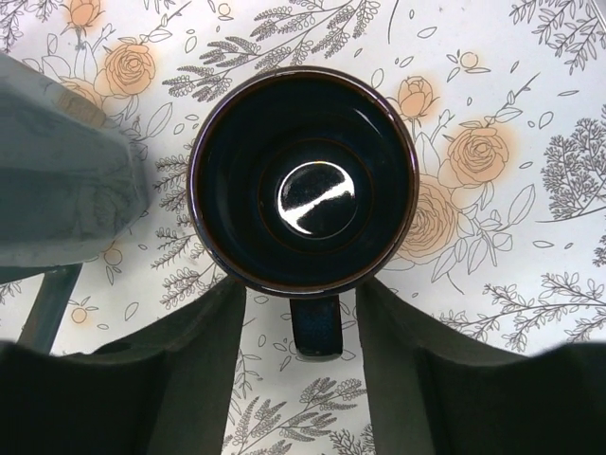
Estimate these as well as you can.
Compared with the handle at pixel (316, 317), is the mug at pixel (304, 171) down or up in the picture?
up
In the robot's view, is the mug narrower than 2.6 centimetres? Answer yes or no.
no
